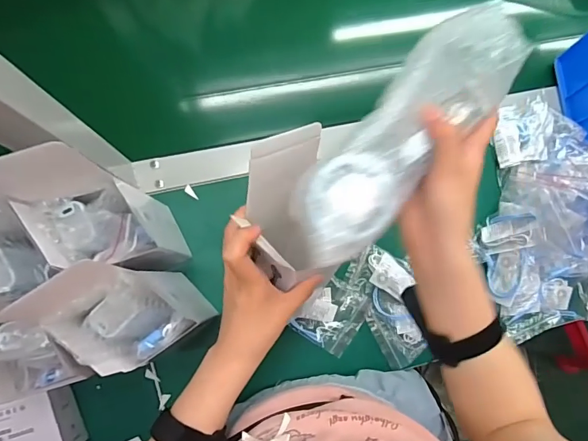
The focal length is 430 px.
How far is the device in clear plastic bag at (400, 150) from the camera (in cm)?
29.5
